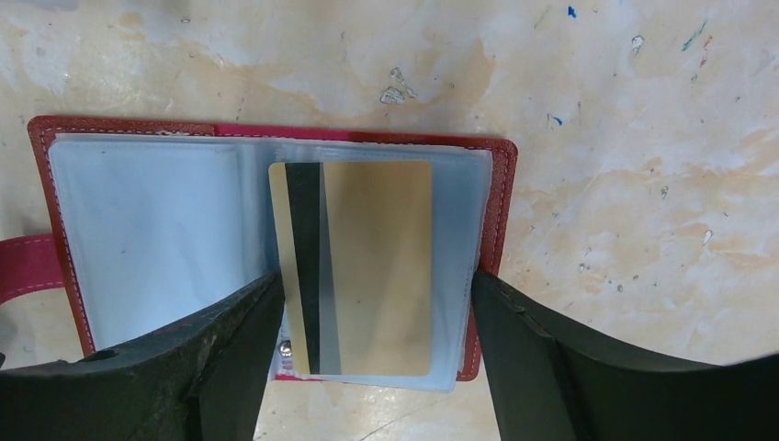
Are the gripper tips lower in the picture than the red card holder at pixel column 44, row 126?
yes
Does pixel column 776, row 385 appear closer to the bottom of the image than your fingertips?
yes
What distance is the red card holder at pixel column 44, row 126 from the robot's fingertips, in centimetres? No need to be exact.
12
